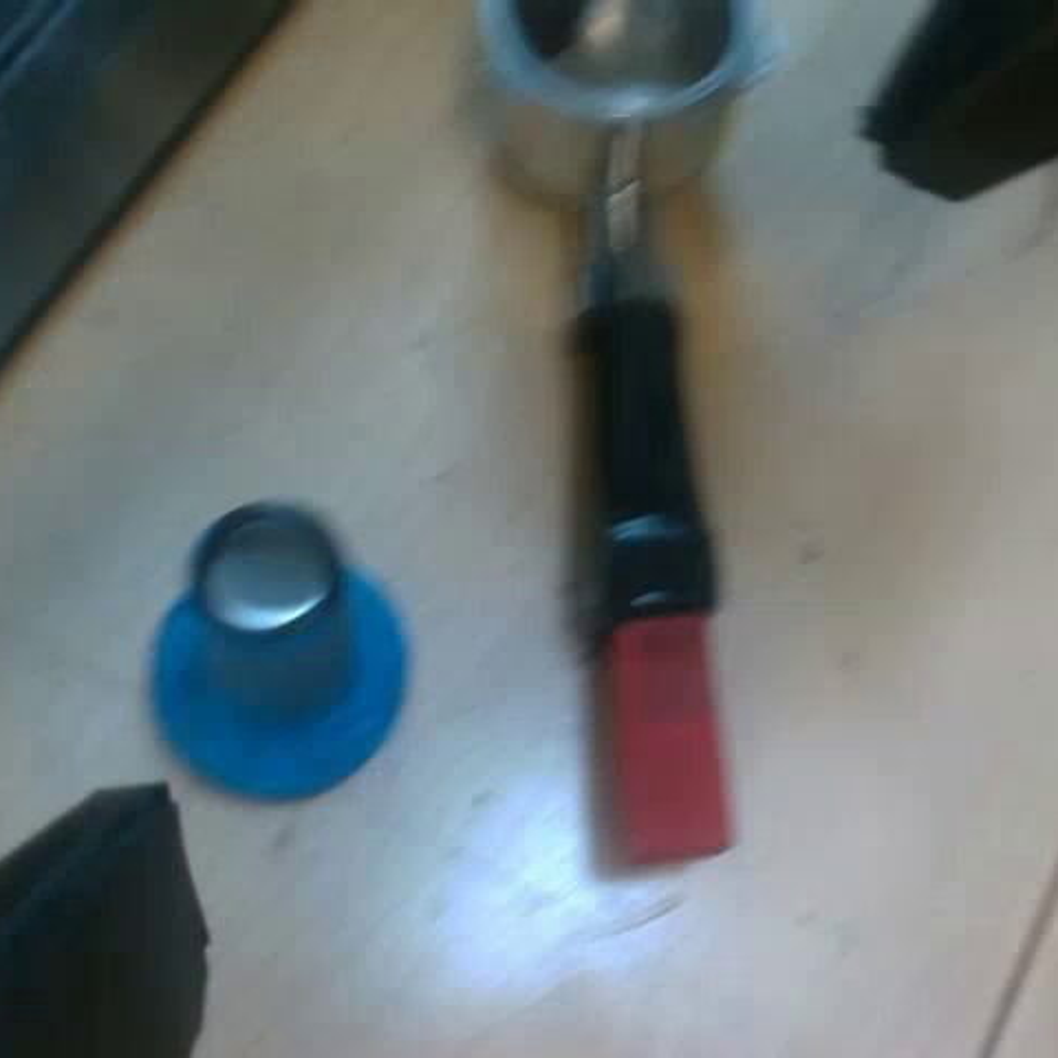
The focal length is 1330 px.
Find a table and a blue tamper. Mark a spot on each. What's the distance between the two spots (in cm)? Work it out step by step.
Table: at (931, 552), depth ~ 31.2 cm
Blue tamper: at (281, 651), depth ~ 21.5 cm
Gap across the image ~ 13.0 cm
Depth gap = 31.2 - 21.5 = 9.7 cm
Straight-line distance = sqrt(gap across the image**2 + depth gap**2) = sqrt(13.0**2 + 9.7**2) = 16.2 cm
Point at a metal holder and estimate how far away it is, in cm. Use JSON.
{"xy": [633, 331], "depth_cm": 28.8}
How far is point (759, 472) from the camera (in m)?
0.311
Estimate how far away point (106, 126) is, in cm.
26.6
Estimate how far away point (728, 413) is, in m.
0.314
